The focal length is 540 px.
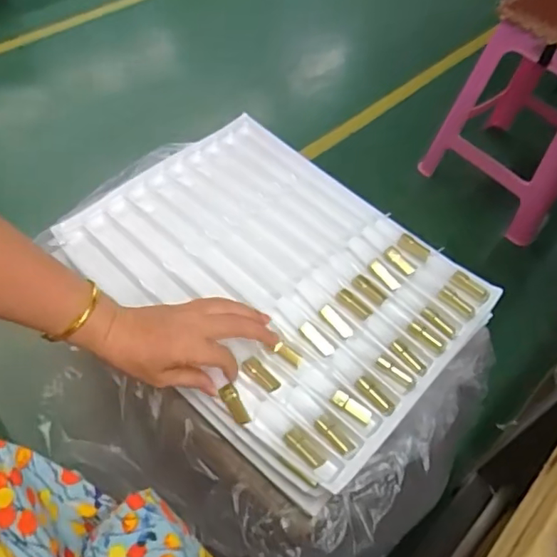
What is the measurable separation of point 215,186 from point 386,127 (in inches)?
40.61

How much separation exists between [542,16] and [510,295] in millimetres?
605

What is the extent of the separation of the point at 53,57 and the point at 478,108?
1.31 meters

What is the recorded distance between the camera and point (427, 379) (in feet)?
1.74

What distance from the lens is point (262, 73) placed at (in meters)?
1.89

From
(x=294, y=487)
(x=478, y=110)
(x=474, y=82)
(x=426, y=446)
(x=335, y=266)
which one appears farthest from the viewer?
(x=478, y=110)

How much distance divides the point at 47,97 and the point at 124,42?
13.94 inches

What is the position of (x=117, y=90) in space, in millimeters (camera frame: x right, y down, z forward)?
(-523, -608, 1743)

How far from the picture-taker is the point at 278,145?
730mm

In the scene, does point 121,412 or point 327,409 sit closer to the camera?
point 327,409

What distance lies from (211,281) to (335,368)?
15.9cm

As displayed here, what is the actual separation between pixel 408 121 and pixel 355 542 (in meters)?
1.32

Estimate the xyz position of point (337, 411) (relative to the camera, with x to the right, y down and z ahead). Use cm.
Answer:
(5.4, 12.3, 49.8)

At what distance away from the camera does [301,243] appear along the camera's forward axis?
61.3 cm

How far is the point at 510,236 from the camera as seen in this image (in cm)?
134.4

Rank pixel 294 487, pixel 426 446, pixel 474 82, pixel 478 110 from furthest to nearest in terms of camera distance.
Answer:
pixel 478 110 → pixel 474 82 → pixel 426 446 → pixel 294 487

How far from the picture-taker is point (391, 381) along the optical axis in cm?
52.1

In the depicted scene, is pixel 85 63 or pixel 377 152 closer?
pixel 377 152

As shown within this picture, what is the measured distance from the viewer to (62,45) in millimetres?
1752

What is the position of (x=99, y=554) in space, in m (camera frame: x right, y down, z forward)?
(-0.110, 0.169, 0.330)

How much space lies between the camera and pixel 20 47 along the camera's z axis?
170.1 cm

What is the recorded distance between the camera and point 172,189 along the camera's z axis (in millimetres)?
647

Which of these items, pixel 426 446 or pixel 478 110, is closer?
pixel 426 446
